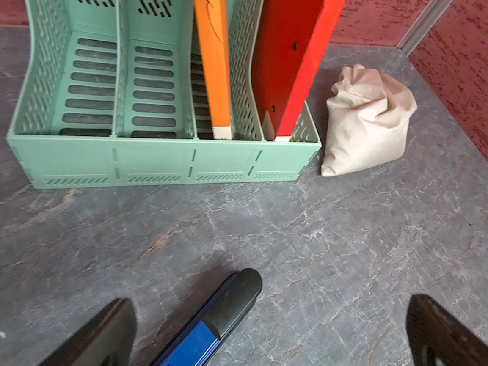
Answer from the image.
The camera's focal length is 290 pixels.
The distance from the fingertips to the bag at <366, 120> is 37 cm.
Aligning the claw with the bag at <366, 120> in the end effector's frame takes 14 cm to the right and 7 cm down.
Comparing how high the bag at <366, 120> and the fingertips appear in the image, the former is higher.
